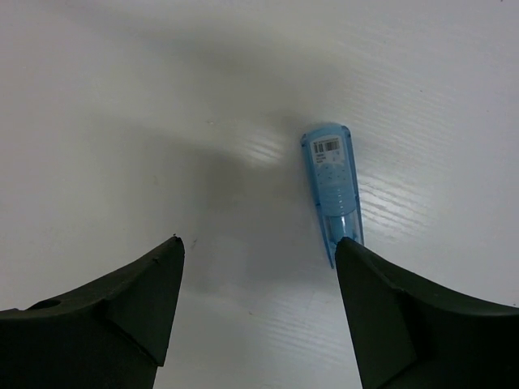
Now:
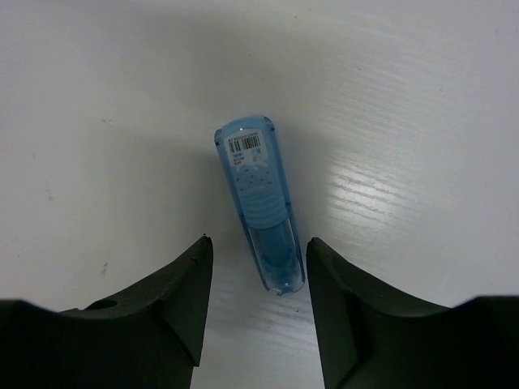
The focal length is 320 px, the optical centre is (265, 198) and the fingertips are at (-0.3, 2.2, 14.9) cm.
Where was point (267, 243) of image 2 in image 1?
[336, 229]
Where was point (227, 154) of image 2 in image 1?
[311, 154]
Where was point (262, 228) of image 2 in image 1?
[334, 216]
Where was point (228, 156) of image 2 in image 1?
[312, 156]
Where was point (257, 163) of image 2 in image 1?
[335, 162]
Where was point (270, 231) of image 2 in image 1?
[340, 218]
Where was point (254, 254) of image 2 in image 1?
[324, 237]
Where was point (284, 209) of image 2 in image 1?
[354, 201]
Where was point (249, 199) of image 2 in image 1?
[326, 191]
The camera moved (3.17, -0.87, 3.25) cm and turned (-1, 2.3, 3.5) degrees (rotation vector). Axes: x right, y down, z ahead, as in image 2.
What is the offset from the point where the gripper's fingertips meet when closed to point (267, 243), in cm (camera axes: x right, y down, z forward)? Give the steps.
Match in image 1: (336, 229)
Lens distortion: small
Corrected for the turn = (336, 229) rotated by (1, -2.3, -3.5) degrees = (324, 219)
Disparity in x = 324 - 267 = 57 px
Pixels from centre = 324 - 265 = 59 px
Depth = (focal length · move right - pixels from centre · move ahead) / disparity = (320 · 3.17 - 59 · 3.25) / 57 = (1014.4 - 191.75) / 57 = 822.65 / 57 = 14.4 cm
Right of the camera = (x - centre x) · depth / focal length = (267 - 265) · 14.4 / 320 = 0.1 cm
Down from the camera = (y - centre y) · depth / focal length = (243 - 198) · 14.4 / 320 = 2.0 cm
Offset = (right, down, depth) - fingertips = (0.1, 2.0, 14.4) - (-0.3, 2.2, 14.9) = (0.4, -0.2, -0.5) cm
Between the fingers? yes
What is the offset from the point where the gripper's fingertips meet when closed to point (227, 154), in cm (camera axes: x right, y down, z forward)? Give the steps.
Match in image 1: (311, 154)
Lens distortion: small
Corrected for the turn = (311, 154) rotated by (1, -2.3, -3.5) degrees = (295, 146)
Disparity in x = 295 - 227 = 68 px
Pixels from centre = 295 - 265 = 30 px
Depth = (focal length · move right - pixels from centre · move ahead) / disparity = (320 · 3.17 - 30 · 3.25) / 68 = (1014.4 - 97.5) / 68 = 916.9 / 68 = 13.5 cm
Right of the camera = (x - centre x) · depth / focal length = (227 - 265) · 13.5 / 320 = -1.6 cm
Down from the camera = (y - centre y) · depth / focal length = (154 - 198) · 13.5 / 320 = -1.9 cm
Offset = (right, down, depth) - fingertips = (-1.6, -1.9, 13.5) - (-0.3, 2.2, 14.9) = (-1.3, -4.1, -1.4) cm
Between the fingers? no
